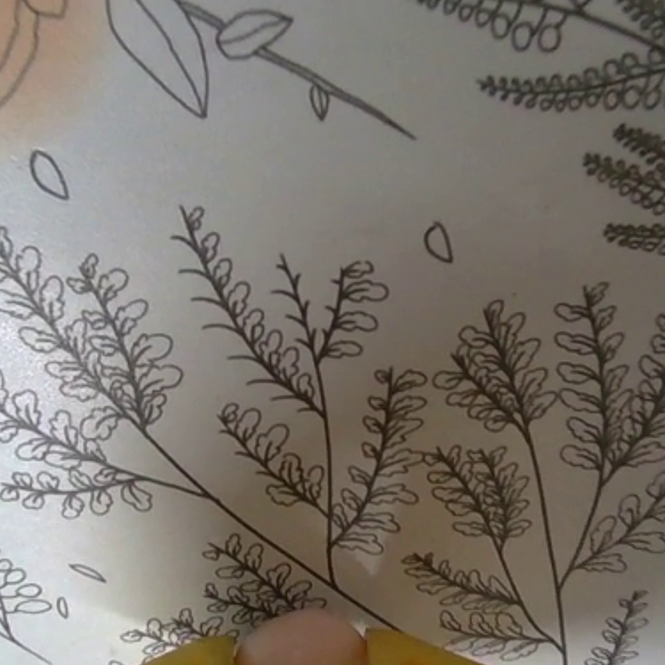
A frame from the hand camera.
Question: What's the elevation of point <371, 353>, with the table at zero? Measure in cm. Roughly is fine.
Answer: 0 cm

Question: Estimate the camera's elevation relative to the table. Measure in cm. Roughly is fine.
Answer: 7 cm

